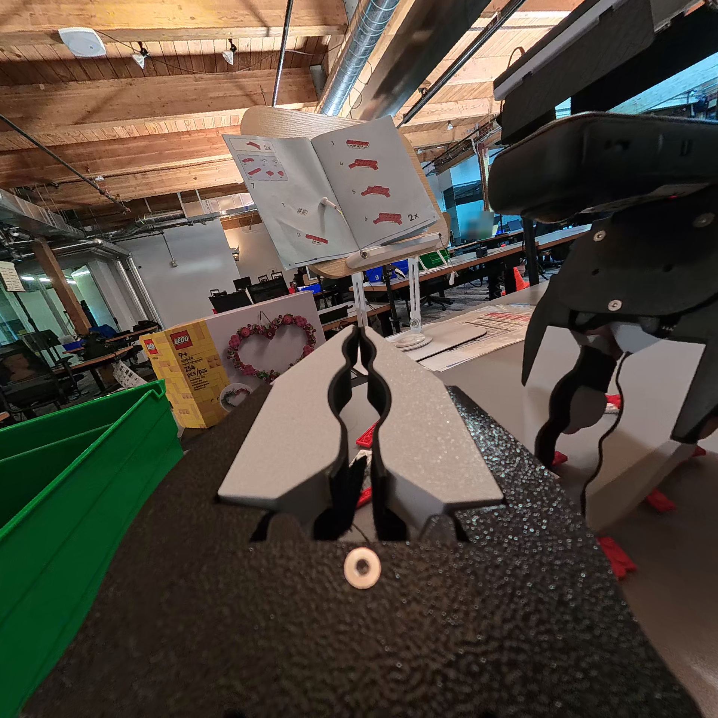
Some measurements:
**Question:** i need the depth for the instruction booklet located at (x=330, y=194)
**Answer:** Somewhere near 41.7 centimeters.

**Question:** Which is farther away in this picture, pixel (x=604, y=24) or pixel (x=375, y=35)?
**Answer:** Farther: pixel (x=375, y=35)

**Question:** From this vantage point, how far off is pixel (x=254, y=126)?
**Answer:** 37.5 centimeters, roughly.

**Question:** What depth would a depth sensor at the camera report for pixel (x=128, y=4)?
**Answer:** Its depth is about 230.6 centimeters.

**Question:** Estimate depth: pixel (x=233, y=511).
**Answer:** Estimated at 6.2 centimeters.

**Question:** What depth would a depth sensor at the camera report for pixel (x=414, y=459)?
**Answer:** Around 7.2 centimeters.

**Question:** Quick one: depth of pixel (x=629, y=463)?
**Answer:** I'd estimate 13.4 centimeters.

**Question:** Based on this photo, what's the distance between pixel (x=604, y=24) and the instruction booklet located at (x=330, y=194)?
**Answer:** Looks like 45.9 centimeters.

